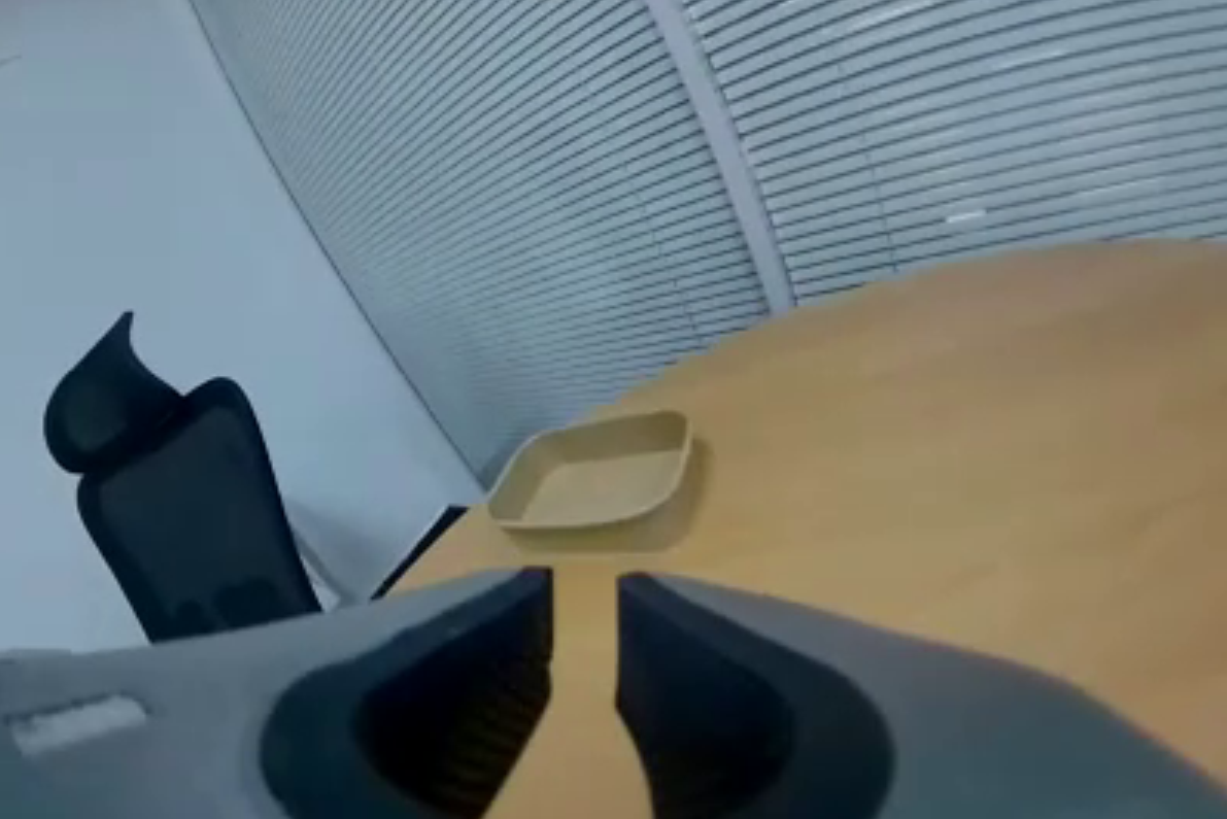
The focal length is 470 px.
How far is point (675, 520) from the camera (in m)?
0.334
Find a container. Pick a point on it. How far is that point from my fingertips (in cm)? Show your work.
Where the fingertips would meet: pixel (539, 570), depth ≈ 10.7 cm
Container: pixel (591, 474), depth ≈ 45.7 cm
Ahead = object depth - fingertip depth = 45.7 - 10.7 = 35.0 cm
Right of the fingertips ≈ 3.0 cm
Down from the fingertips ≈ 7.1 cm
Total distance = √(ahead² + right² + down²) = √(35.0² + 3.0² + 7.1²) = 35.8 cm
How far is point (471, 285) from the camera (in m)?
1.077
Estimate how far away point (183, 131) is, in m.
1.054
